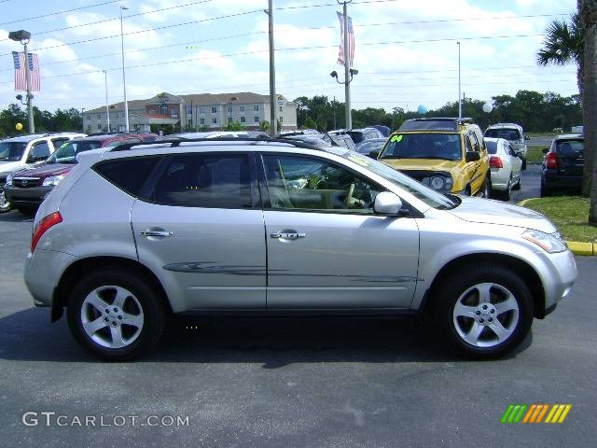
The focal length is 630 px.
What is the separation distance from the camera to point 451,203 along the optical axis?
5.50 metres

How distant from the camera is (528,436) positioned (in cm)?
370

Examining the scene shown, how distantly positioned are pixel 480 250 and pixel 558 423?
137 cm

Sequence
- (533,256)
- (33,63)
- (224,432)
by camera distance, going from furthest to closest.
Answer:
(33,63)
(533,256)
(224,432)

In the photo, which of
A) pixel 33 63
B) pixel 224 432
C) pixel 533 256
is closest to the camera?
pixel 224 432

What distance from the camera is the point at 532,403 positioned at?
4.12m

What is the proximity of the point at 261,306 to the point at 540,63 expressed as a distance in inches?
894

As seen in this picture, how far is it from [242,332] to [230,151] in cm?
172

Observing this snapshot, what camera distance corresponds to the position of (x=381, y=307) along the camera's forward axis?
16.2ft

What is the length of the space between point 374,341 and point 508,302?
1.21 meters

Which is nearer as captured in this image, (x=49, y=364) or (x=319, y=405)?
(x=319, y=405)

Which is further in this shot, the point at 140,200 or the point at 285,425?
the point at 140,200

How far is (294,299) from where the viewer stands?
4.92 m

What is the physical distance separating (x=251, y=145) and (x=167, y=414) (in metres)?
2.22

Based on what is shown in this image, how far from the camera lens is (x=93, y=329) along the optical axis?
5012 millimetres

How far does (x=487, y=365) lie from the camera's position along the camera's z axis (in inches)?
190

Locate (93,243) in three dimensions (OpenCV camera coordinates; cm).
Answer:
(-159, 15, 489)

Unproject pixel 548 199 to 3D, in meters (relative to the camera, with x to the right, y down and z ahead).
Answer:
(5.18, -0.51, 13.08)

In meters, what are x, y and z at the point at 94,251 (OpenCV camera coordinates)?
(-1.58, 0.21, 4.88)

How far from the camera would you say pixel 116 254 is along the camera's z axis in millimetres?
4875

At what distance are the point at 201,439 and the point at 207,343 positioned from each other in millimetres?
1773

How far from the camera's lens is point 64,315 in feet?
20.9

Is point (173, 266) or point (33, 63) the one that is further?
point (33, 63)
